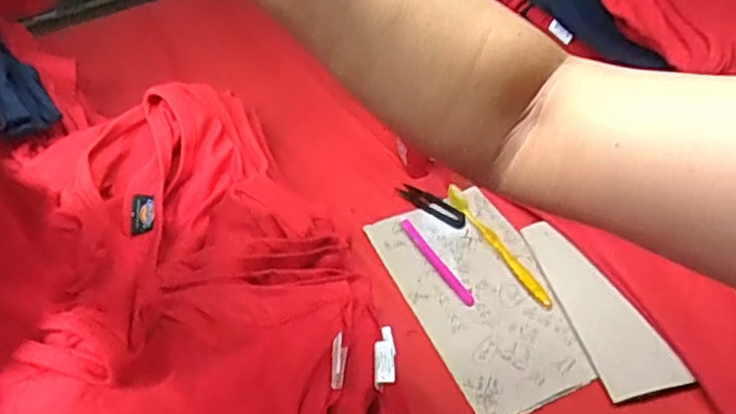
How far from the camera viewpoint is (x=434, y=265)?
64.4 centimetres

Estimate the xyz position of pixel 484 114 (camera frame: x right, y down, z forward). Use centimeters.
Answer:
(5.9, -4.7, 32.1)

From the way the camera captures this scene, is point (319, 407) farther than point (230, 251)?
No

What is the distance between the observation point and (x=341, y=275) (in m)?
0.570

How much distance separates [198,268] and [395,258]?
204 mm

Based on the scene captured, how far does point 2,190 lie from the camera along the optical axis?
1.364 feet

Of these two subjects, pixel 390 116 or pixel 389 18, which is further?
pixel 390 116

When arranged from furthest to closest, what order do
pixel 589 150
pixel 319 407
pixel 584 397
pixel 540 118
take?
pixel 584 397, pixel 319 407, pixel 540 118, pixel 589 150

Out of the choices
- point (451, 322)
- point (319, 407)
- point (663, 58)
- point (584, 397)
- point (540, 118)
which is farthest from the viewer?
point (663, 58)

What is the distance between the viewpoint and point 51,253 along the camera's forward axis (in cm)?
51.2

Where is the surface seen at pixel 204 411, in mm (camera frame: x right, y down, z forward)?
(-122, 153, 475)

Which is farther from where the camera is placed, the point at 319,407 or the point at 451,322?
the point at 451,322

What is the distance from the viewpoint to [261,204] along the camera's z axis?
1.850 feet

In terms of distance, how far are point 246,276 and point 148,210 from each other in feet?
0.461

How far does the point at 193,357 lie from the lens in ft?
1.634

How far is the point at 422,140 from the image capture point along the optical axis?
1.125ft

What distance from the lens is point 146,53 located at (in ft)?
3.182

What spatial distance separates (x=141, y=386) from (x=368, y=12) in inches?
13.47

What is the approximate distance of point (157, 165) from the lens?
624 millimetres

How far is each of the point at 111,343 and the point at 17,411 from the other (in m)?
0.092

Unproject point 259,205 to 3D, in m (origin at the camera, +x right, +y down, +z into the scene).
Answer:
(-0.096, -0.001, 0.564)

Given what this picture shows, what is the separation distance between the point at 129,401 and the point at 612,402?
383 mm

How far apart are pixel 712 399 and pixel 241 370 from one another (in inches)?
14.87
